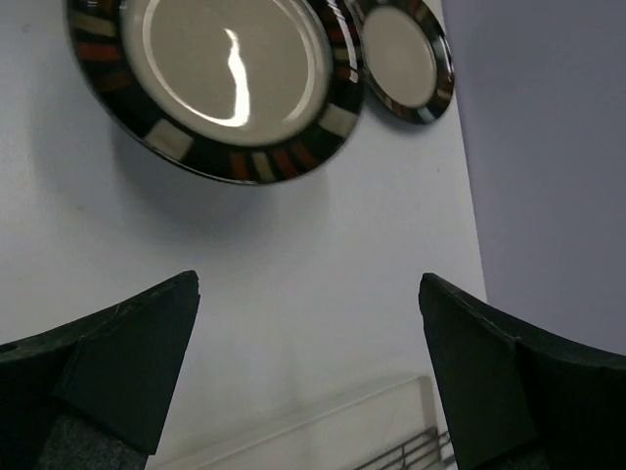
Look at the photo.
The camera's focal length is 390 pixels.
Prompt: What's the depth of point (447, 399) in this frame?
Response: about 11.5 cm

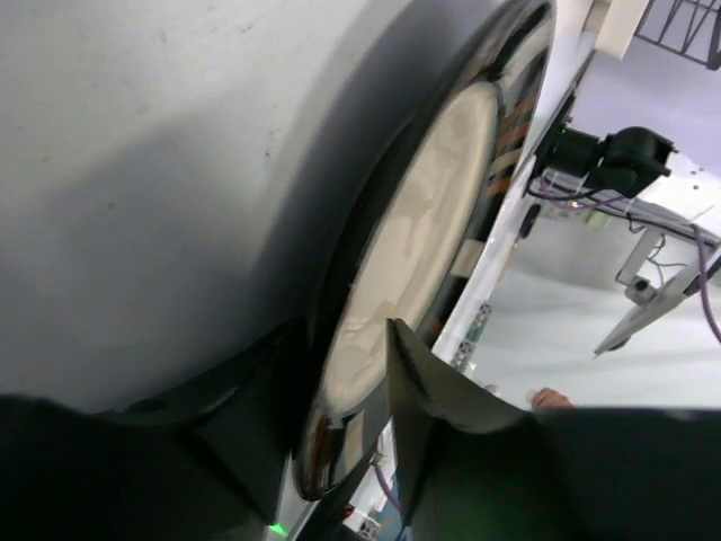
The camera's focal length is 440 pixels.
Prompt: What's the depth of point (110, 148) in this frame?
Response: about 6.4 cm

